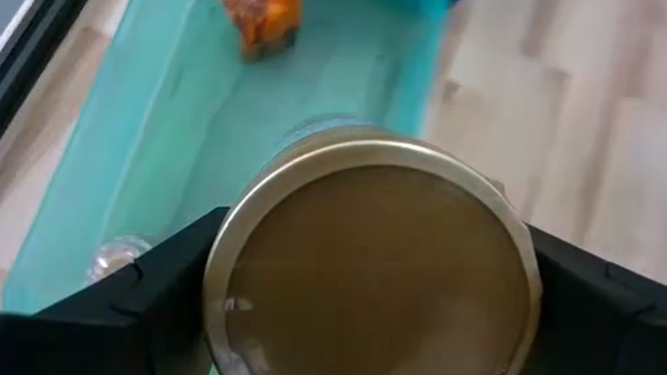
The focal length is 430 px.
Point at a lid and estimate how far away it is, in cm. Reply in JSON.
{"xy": [372, 275], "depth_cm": 7.4}
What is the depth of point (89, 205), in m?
0.289
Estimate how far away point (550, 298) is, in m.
0.075
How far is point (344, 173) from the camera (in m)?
0.072
